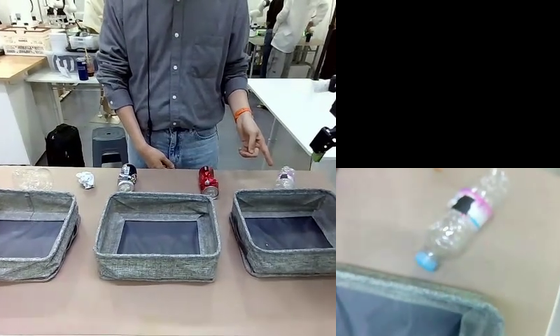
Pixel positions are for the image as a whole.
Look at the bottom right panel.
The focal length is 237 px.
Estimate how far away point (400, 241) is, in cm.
34.3
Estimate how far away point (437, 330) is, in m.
0.348
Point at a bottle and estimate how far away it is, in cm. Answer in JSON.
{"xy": [460, 223], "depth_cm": 30.1}
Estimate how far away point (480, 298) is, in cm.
35.4
